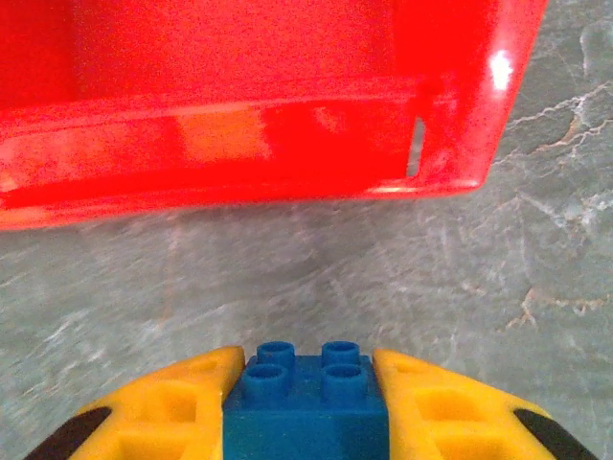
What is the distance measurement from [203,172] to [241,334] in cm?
5.7

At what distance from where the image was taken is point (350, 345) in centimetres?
8.7

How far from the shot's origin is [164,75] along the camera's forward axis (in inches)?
4.50

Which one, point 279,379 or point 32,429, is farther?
point 32,429

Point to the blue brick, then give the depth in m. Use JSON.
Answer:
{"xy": [304, 412], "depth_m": 0.061}

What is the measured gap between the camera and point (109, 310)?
4.63 inches

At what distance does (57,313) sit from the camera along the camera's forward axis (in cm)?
11.9

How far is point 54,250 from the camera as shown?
119 mm

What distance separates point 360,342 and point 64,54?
0.123m

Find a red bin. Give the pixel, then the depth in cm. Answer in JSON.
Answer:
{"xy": [286, 144], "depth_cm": 7.4}

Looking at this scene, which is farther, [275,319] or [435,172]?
[275,319]

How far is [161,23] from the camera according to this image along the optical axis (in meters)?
0.114

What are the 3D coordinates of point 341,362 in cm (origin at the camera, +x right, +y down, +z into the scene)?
(0.7, 2.9, 8.0)

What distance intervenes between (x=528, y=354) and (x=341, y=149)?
8.3 centimetres

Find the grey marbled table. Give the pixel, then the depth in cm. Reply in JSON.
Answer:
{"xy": [403, 278], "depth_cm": 11.0}

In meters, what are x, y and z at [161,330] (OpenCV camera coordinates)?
(-0.046, 0.032, 0.116)

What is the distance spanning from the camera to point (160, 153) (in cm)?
7.6

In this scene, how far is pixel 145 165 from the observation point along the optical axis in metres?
0.077

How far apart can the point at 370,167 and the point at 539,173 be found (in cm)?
6.3

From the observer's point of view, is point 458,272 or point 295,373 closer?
point 295,373

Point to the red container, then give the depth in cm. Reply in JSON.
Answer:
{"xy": [240, 125], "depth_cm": 7.1}
